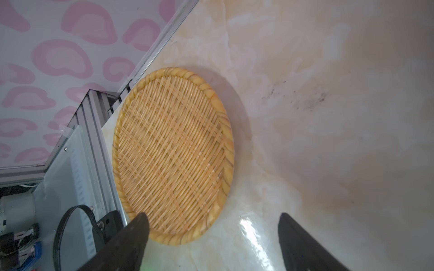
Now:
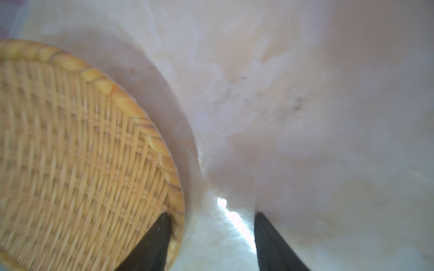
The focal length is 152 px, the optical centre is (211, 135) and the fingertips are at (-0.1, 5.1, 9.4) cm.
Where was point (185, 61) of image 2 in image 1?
[246, 73]
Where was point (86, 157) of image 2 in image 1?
[181, 134]
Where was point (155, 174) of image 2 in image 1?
[219, 152]
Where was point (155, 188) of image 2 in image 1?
[216, 163]
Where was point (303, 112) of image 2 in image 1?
[325, 103]
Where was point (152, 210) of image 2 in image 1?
[208, 179]
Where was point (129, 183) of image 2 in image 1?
[200, 157]
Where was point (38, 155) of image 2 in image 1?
[158, 128]
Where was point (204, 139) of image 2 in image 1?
[253, 121]
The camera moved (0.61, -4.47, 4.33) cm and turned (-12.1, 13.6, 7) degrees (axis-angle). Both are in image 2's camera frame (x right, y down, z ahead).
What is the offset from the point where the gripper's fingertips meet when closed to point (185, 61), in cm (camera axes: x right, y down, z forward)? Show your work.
Same point in image 1: (246, 73)
Lens distortion: small, but non-square pixels can throw off triangulation
Depth ≈ 8.6 cm
Right of the camera ≈ -1.4 cm
Down from the camera ≈ -4.0 cm
From the fingertips = (right, down, depth) − fingertips = (-1.4, -4.0, 8.6) − (-0.1, 5.1, 9.4) = (-1.3, -9.1, -0.8) cm
If I closed now, would that point be between the fingertips? no
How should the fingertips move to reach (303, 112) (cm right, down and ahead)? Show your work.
Same point in image 1: (325, 103)
Lens distortion: small
Corrected for the turn = (325, 103) rotated by (12.1, -13.6, -7) degrees = (276, 63)
Parallax in y = 63 − 112 = -49 px
Pixels from centre = 63 − 135 = -72 px
Depth = (focal length × move down − pixels from centre × move ahead) / parallax = (152 × (-4.47) − (-72) × 4.33) / (-49) = (-679.44 − (-311.76)) / (-49) = -367.68 / (-49) = 7.5 cm
Right of the camera = (x − centre x) × depth / focal length = (303 − 211) × 7.5 / 152 = 4.5 cm
Down from the camera = (y − centre y) × depth / focal length = (112 − 135) × 7.5 / 152 = -1.1 cm
From the fingertips = (right, down, depth) − fingertips = (4.5, -1.1, 7.5) − (-0.1, 5.1, 9.4) = (4.6, -6.2, -1.9) cm
If I closed now, would that point be between the fingertips? no
